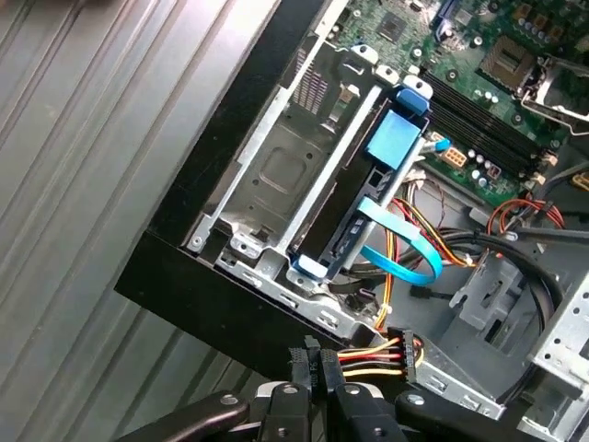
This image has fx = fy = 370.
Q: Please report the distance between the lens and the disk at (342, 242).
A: 20.7 cm
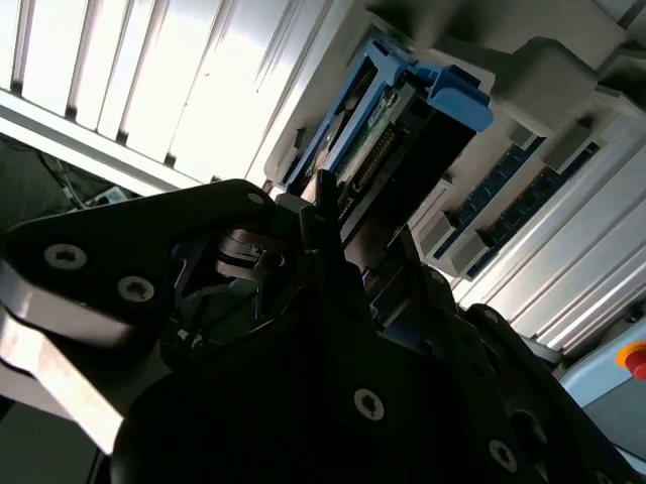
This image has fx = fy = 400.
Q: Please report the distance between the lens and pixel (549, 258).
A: 36.7 cm
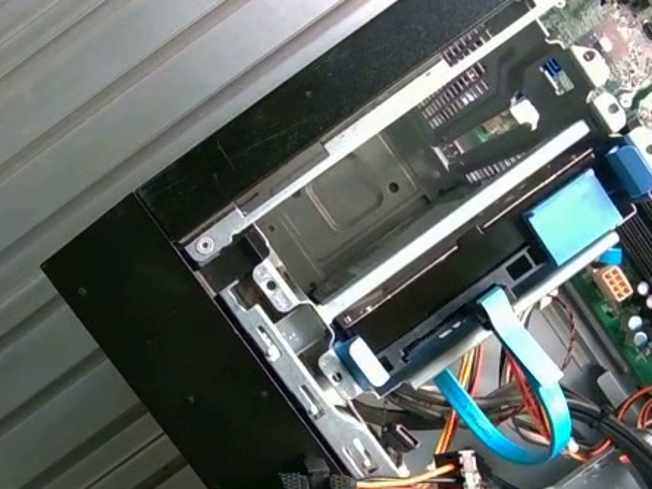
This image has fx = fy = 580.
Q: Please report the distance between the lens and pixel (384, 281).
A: 19.1 cm
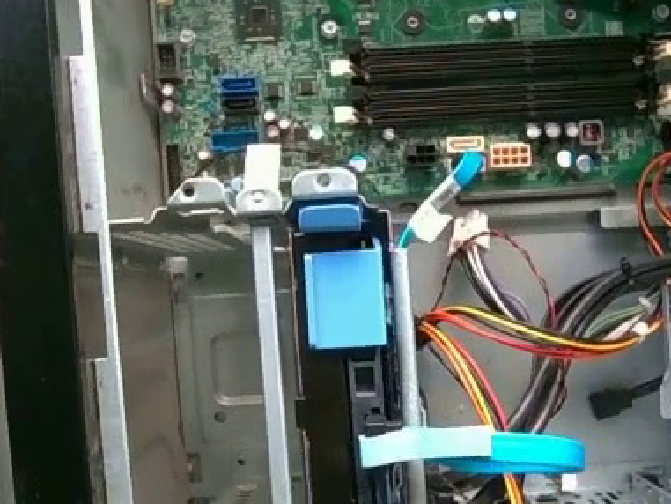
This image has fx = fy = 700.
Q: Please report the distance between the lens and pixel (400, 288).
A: 19.9 cm
